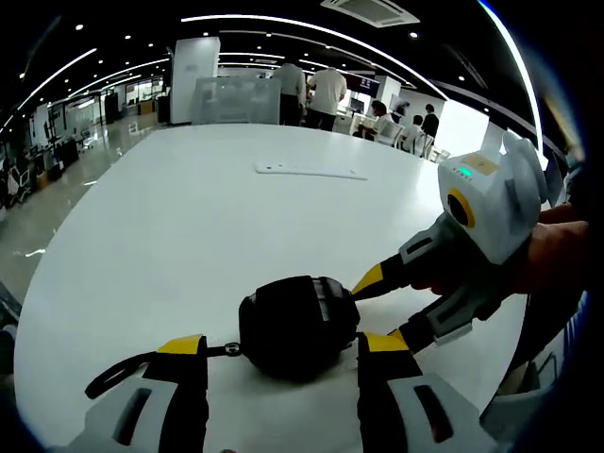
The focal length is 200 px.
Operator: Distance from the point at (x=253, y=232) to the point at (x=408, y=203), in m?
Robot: About 0.41 meters apart.
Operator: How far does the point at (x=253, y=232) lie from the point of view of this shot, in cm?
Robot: I'd estimate 27 centimeters.
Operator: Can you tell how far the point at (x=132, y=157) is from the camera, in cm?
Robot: It's 43 centimeters away.
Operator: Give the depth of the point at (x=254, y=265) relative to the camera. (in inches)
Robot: 9 inches.
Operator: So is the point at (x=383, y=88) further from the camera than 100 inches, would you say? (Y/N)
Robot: Y
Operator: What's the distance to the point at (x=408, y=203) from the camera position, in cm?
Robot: 45 centimeters.
